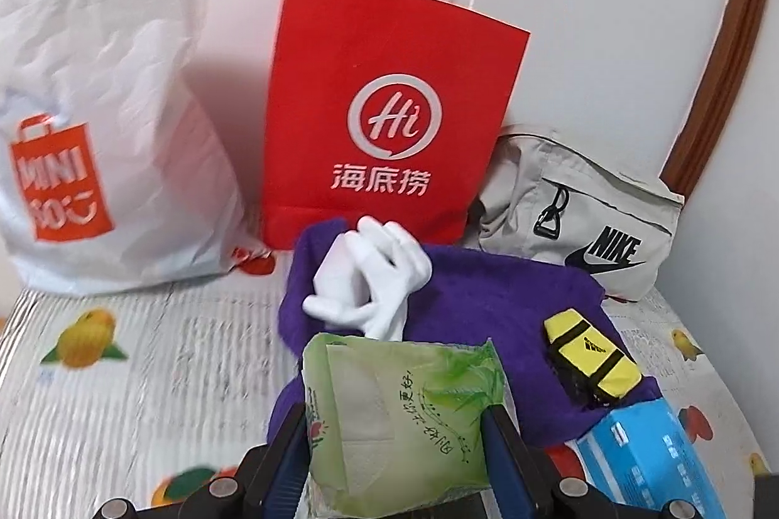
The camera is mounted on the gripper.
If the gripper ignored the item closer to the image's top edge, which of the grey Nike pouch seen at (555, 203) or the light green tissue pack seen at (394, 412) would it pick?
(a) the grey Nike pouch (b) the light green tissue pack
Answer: (b) the light green tissue pack
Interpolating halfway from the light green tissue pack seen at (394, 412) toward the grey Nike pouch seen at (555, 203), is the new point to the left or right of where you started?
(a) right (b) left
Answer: (a) right
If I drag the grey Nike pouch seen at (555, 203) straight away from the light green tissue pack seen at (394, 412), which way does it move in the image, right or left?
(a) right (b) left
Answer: (a) right
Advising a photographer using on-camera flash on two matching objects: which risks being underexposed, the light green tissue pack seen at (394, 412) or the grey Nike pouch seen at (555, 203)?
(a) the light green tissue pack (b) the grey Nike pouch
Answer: (b) the grey Nike pouch
